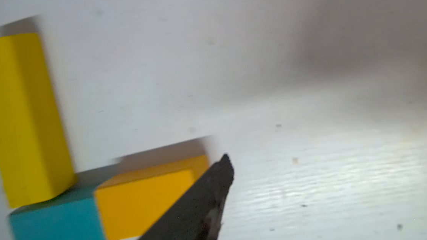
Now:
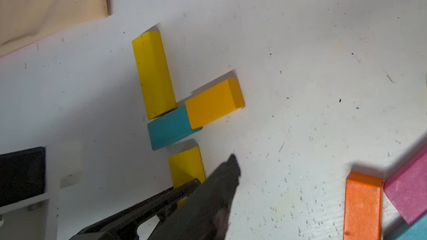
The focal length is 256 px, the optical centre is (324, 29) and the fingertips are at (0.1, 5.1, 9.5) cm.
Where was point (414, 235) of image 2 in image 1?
out of view
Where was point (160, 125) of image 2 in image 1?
[37, 227]
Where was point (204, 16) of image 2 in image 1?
[143, 24]
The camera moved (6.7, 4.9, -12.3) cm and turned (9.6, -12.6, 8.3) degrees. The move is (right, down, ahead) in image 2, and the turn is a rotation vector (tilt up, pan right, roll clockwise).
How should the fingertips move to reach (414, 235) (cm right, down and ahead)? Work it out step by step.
Same point in image 1: out of view, so can't triangulate
Depth by eye ≈ 19.2 cm
Right of the camera ≈ 6.7 cm
Down from the camera ≈ 14.4 cm
From the fingertips = (right, down, depth) − fingertips = (6.7, 14.4, 19.2) − (0.1, 5.1, 9.5) = (6.6, 9.3, 9.7) cm
Between the fingers? no
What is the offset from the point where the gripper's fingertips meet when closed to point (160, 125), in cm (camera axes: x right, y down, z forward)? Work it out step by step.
Same point in image 1: (37, 227)
Lens distortion: small
Corrected for the turn = (37, 227) rotated by (-9.6, 12.6, -8.3) degrees = (139, 293)
Parallax in y = 293 − 125 = 168 px
Pixels from centre = 293 − 29 = 264 px
Depth = (focal length × move down − pixels from centre × move ahead) / parallax = (256 × 4.9 − 264 × (-12.3)) / 168 = (1254.4 − (-3247.2)) / 168 = 4501.6 / 168 = 26.8 cm
Right of the camera ≈ -17.2 cm
Down from the camera ≈ 9.4 cm
From the fingertips = (right, down, depth) − fingertips = (-17.2, 9.4, 26.8) − (0.1, 5.1, 9.5) = (-17.3, 4.3, 17.3) cm
Between the fingers? no
